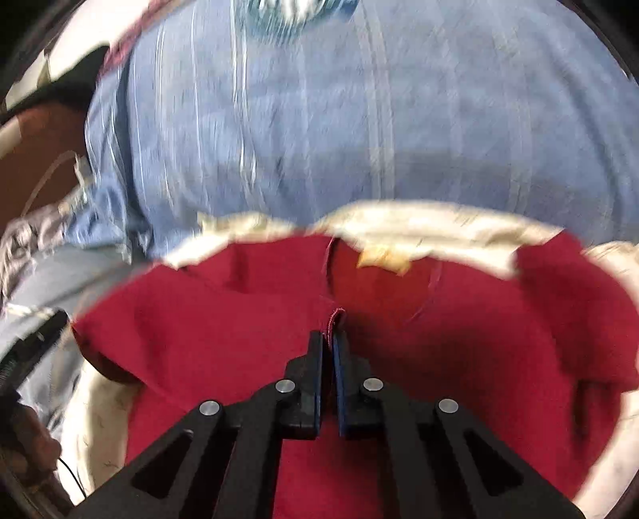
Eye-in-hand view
Query: What is the depth value of the spot at pixel <457, 102>, in mm?
Result: 164 mm.
Query: What is the depth value of the spot at pixel <348, 211>, in mm?
Result: 248 mm.
Query: What is the depth value of the spot at pixel <332, 275>, in mm?
Result: 214 mm.
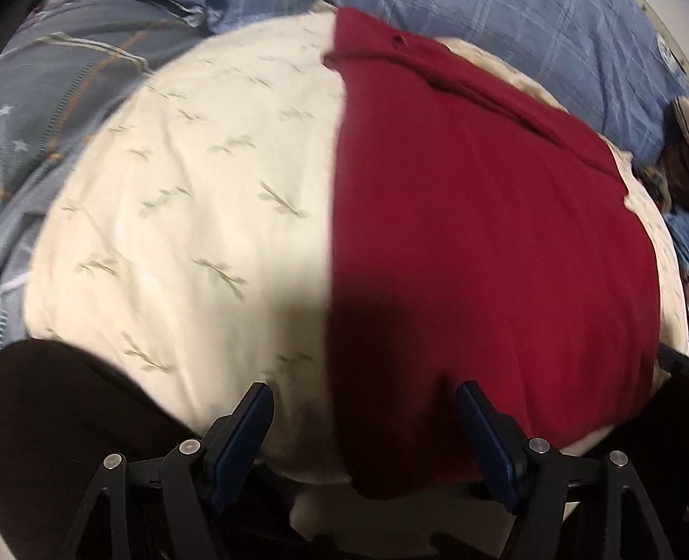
Query: What is the depth value of the spot at pixel <216, 485>, in mm?
Result: 59 mm.
Query: What is the depth value of the spot at pixel <177, 476>, in mm?
Result: 55 mm.
Query: What is the depth value of the spot at pixel <293, 467>, in mm?
Result: 115 mm.
